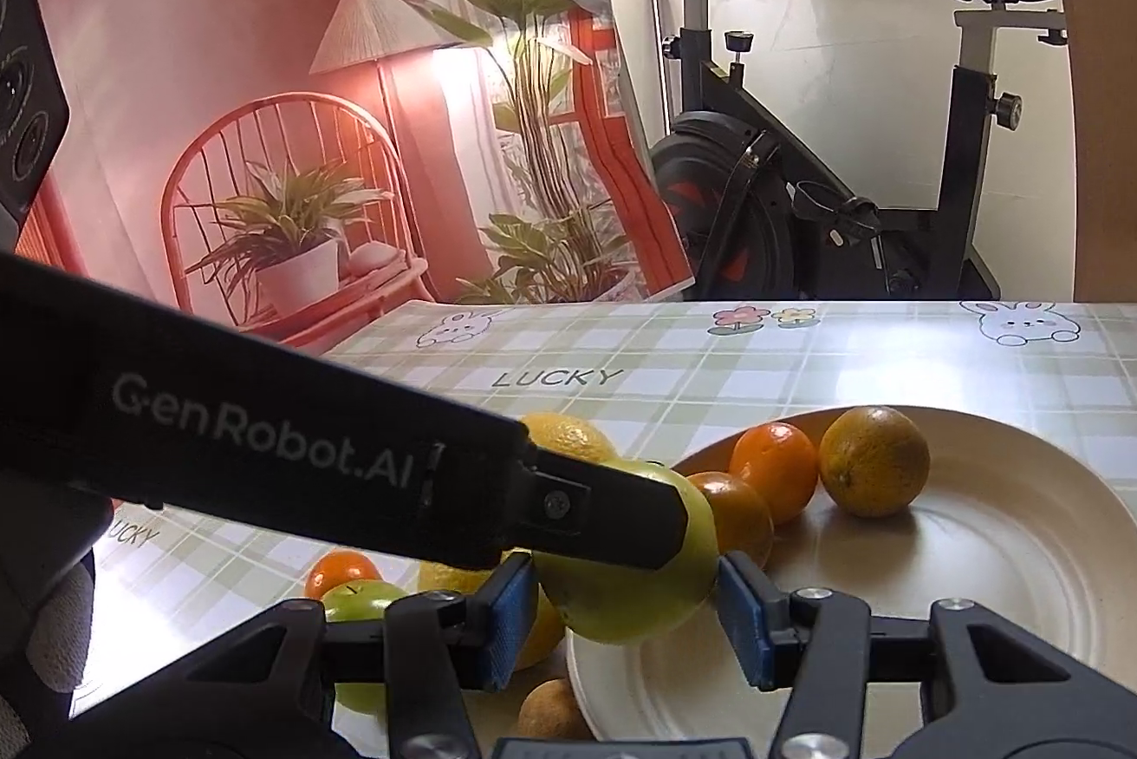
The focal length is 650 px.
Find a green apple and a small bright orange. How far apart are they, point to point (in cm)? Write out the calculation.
Green apple: at (360, 598), depth: about 19.8 cm
Small bright orange: at (774, 457), depth: about 23.8 cm
Offset across the image: about 15.1 cm
Depth offset = 23.8 - 19.8 = 4.0 cm
Distance = sqrt(offset across the image^2 + depth offset^2) = sqrt(15.1^2 + 4.0^2) = 15.6 cm
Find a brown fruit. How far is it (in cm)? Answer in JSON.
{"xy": [548, 712], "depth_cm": 17.0}
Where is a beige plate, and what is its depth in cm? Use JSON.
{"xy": [1015, 528], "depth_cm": 20.7}
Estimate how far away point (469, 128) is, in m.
1.010
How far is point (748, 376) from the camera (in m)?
0.373
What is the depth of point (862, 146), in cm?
128.3
